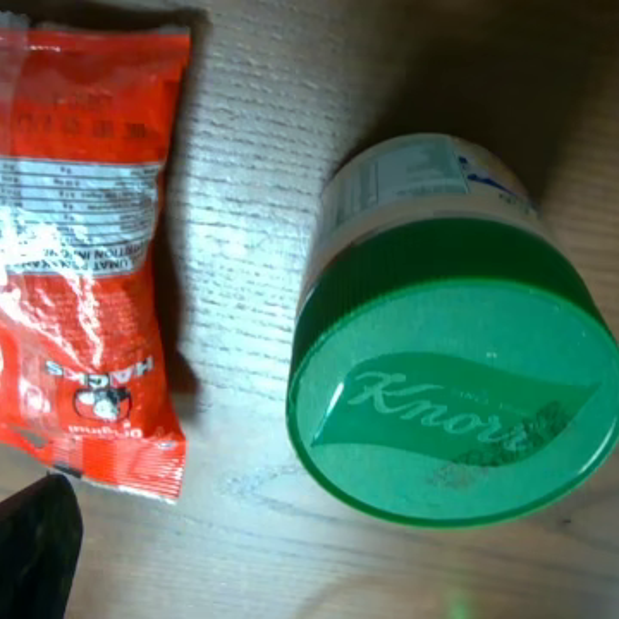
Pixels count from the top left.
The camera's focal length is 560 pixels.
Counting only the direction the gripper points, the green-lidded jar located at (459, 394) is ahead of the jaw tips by 13 mm.
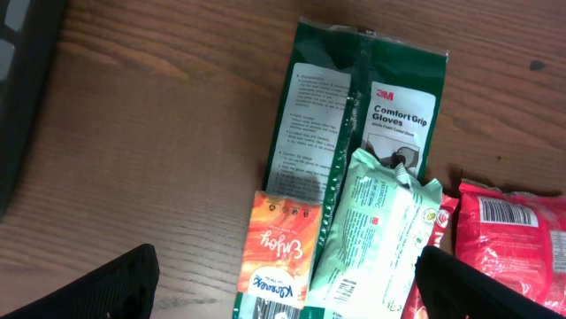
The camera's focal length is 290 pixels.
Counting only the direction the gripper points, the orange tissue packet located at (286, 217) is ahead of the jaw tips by 94 mm.
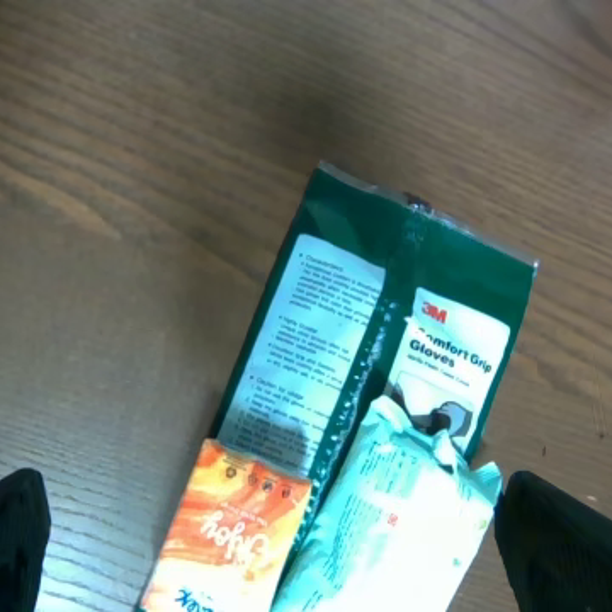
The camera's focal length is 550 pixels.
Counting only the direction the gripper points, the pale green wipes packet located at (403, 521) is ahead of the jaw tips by 109 mm.
